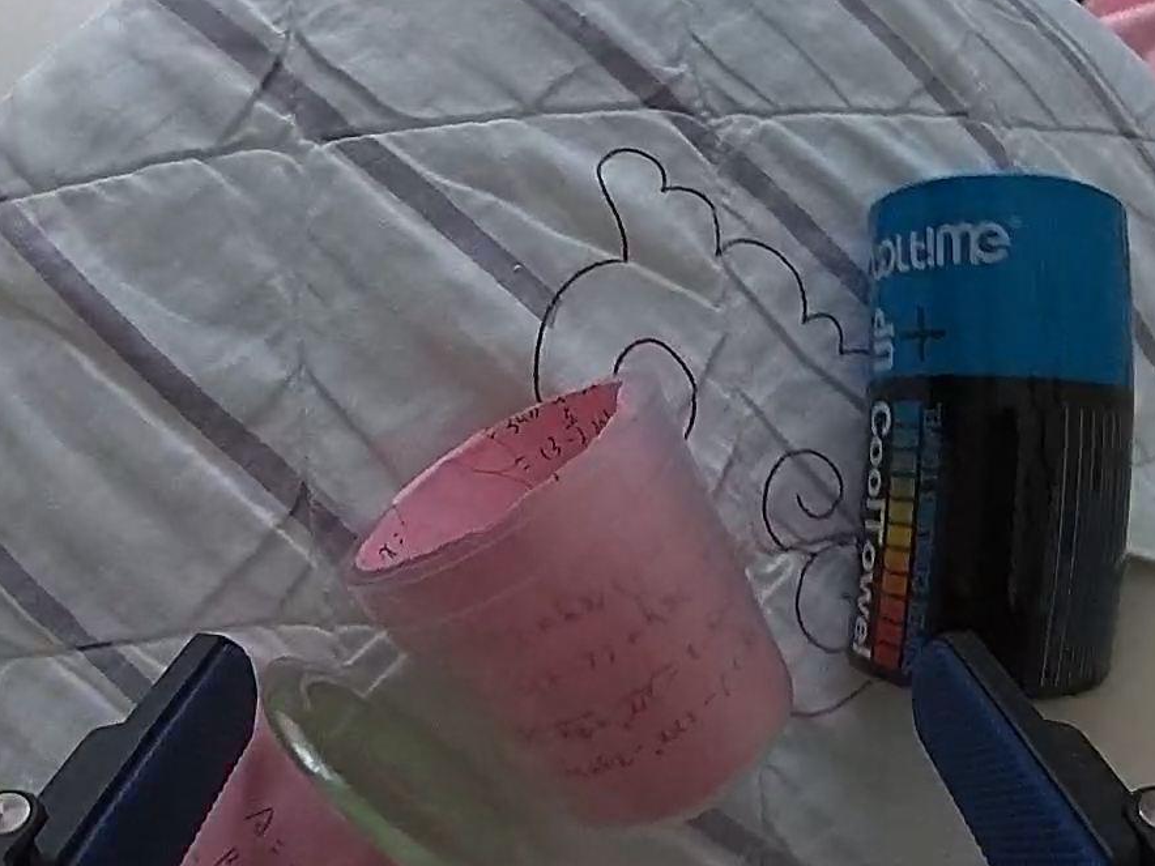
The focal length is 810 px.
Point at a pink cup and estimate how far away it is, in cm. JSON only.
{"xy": [566, 566], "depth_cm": 11.8}
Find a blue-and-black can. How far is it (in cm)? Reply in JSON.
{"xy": [1001, 395], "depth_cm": 14.2}
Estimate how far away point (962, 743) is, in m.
0.094
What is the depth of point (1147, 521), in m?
0.211
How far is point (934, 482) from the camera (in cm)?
15.0
